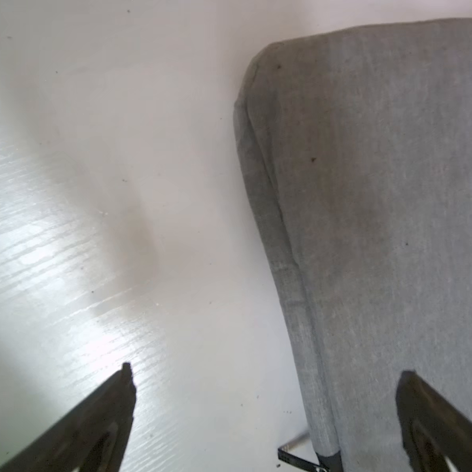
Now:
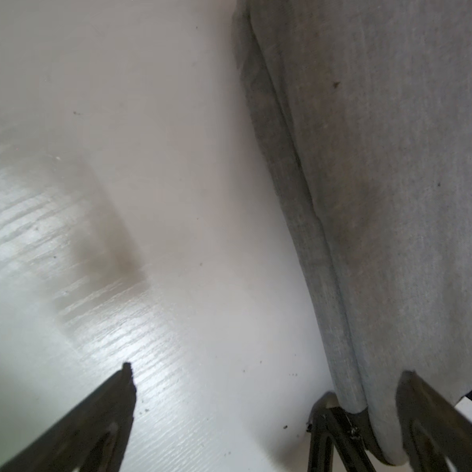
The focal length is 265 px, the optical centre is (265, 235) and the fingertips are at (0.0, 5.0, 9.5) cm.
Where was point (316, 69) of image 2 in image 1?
[296, 147]
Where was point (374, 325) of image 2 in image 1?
[347, 368]
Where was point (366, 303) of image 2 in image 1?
[338, 345]
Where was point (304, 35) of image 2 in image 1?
[288, 123]
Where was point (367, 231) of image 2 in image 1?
[340, 279]
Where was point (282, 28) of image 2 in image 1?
[271, 117]
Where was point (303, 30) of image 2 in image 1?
[287, 119]
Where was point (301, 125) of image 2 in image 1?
[284, 188]
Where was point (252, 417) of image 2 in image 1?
[246, 452]
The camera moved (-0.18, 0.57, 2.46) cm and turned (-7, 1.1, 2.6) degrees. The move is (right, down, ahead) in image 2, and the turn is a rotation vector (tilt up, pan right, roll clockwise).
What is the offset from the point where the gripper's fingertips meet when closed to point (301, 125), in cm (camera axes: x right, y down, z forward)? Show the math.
In image 1: (284, 188)
Lens distortion: small, but non-square pixels can throw off triangulation
Depth by eye ≈ 10.7 cm
Right of the camera ≈ 1.5 cm
Down from the camera ≈ -4.2 cm
From the fingertips = (right, down, depth) - fingertips = (1.5, -4.2, 10.7) - (0.0, 5.0, 9.5) = (1.5, -9.2, 1.2) cm
Between the fingers? no
